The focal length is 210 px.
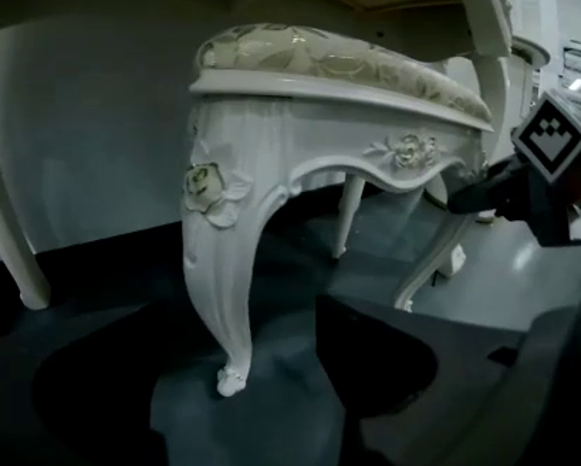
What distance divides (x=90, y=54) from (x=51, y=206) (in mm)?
299

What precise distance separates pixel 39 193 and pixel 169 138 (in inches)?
11.39

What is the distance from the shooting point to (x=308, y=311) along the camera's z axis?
453 millimetres

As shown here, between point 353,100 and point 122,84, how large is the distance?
1.235 ft

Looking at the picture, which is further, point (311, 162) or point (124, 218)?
point (124, 218)

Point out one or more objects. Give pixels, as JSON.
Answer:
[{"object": "padded seat", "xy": [351, 58]}]

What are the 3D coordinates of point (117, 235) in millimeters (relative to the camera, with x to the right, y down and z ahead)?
(-369, 18, 371)

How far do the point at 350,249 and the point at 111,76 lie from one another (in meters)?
0.70

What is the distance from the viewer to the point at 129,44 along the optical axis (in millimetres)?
200

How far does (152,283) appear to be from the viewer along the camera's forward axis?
411 millimetres

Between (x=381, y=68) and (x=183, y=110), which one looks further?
(x=183, y=110)

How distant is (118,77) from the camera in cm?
22.2

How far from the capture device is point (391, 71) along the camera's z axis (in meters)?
0.12

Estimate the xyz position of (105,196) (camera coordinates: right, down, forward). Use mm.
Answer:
(-356, -60, 317)

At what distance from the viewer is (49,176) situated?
0.23 metres

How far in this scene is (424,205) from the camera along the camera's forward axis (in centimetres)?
94.6

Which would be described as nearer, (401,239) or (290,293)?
(290,293)

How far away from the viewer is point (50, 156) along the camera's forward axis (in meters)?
0.21
